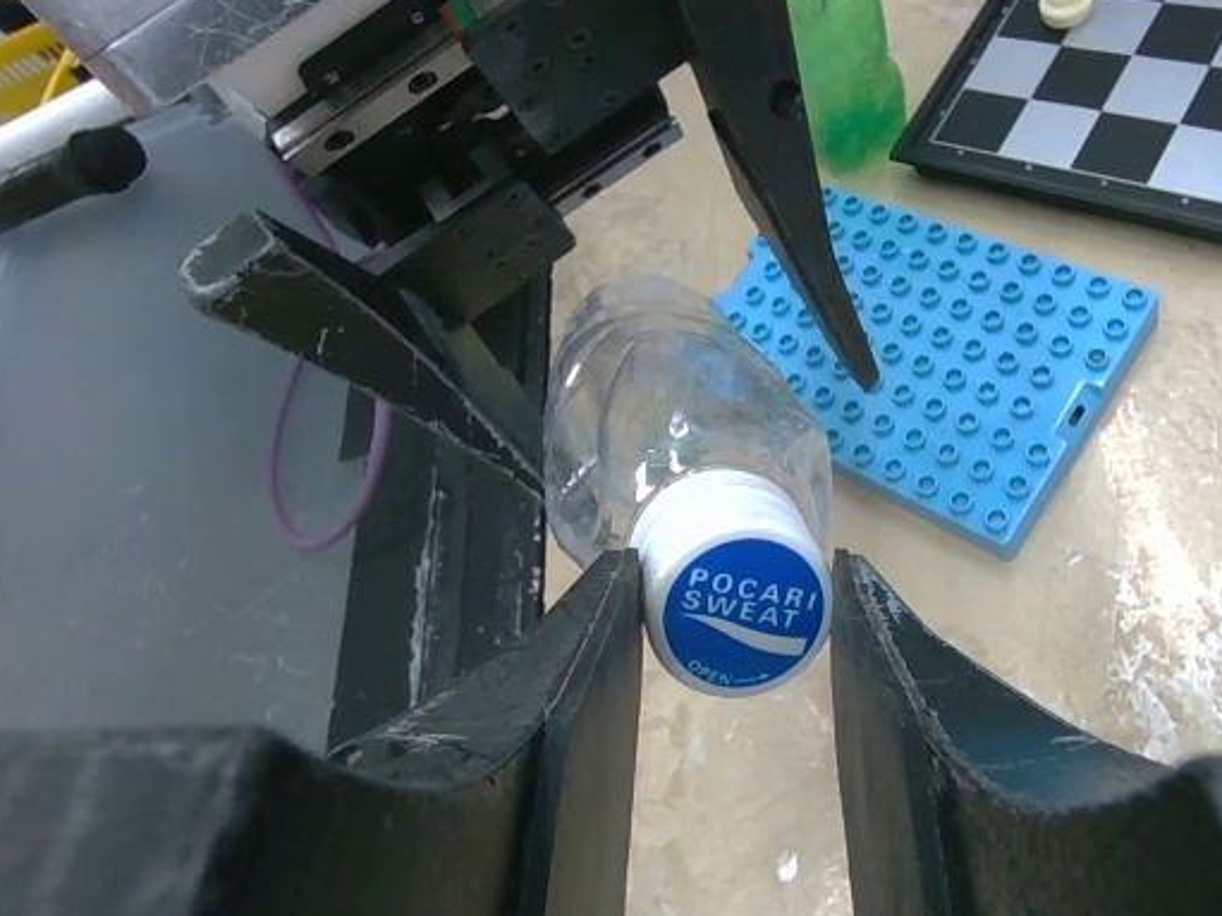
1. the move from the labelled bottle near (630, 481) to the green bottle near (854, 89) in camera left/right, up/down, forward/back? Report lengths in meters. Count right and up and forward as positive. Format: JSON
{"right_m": 0.073, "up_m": 0.182, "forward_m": 0.275}
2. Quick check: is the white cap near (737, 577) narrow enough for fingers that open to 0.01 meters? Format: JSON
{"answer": false}
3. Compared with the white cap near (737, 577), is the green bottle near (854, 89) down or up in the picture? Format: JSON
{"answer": "up"}
